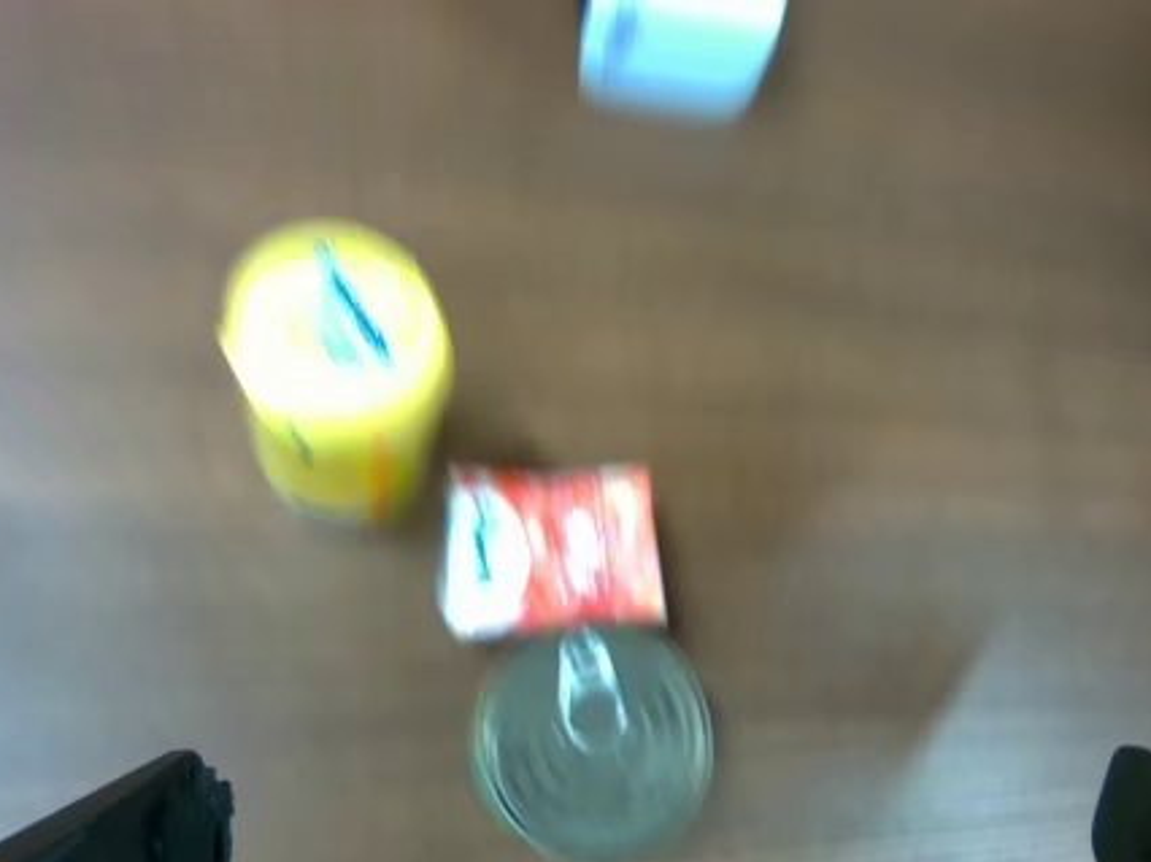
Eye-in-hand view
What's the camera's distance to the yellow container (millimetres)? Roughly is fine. 224 mm.
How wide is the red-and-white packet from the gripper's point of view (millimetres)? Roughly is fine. 71 mm.
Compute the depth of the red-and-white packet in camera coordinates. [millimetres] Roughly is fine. 291 mm.
